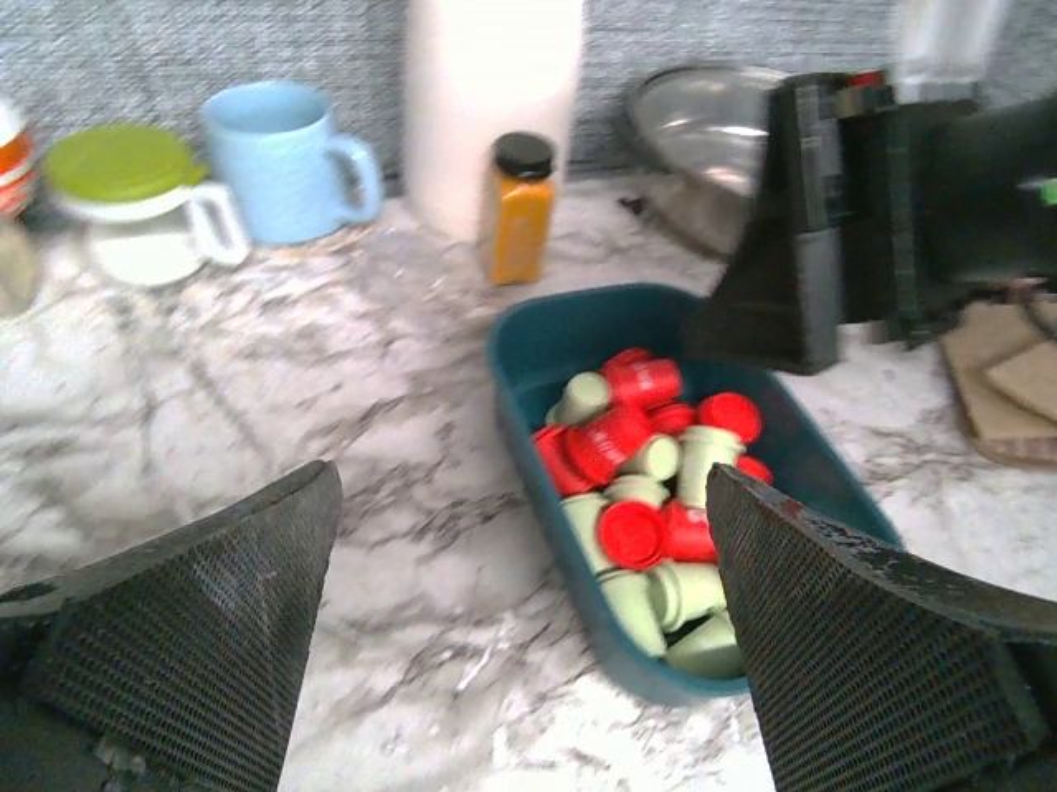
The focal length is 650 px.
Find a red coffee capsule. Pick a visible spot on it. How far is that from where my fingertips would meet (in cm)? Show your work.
Where the fingertips would meet: pixel (500, 476), depth ≈ 15.0 cm
Red coffee capsule: pixel (633, 532), depth ≈ 33.8 cm
Forward = object depth − fingertip depth = 33.8 − 15.0 = 18.8 cm
Right of the fingertips ≈ 6.1 cm
Down from the fingertips ≈ 5.2 cm
Total distance = √(forward² + right² + down²) = √(18.8² + 6.1² + 5.2²) = 20.4 cm
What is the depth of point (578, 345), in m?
0.439
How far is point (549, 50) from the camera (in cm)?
43.4
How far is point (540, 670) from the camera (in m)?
0.319
